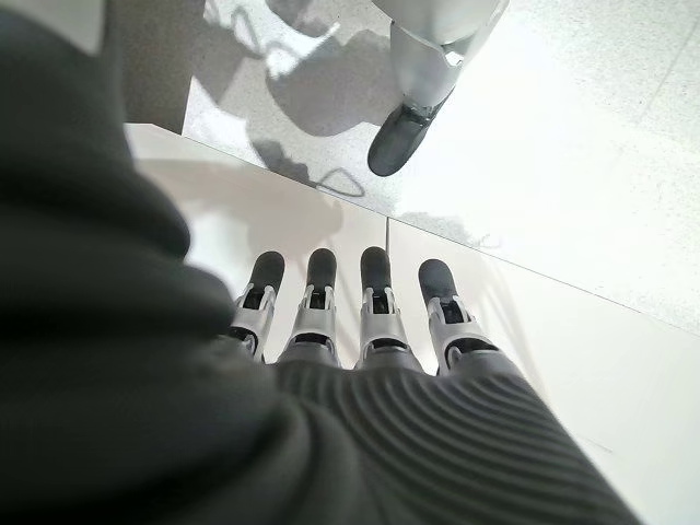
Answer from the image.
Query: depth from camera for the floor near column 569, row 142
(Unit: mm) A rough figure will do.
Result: 474 millimeters
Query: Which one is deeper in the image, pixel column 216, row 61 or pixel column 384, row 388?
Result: Pixel column 216, row 61
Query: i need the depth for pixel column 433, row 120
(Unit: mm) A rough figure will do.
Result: 498 millimeters
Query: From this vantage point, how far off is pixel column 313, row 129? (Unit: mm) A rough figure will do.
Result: 533 millimeters
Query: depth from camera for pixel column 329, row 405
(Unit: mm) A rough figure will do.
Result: 64 millimeters
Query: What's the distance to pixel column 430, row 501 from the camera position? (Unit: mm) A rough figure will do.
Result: 50 millimeters
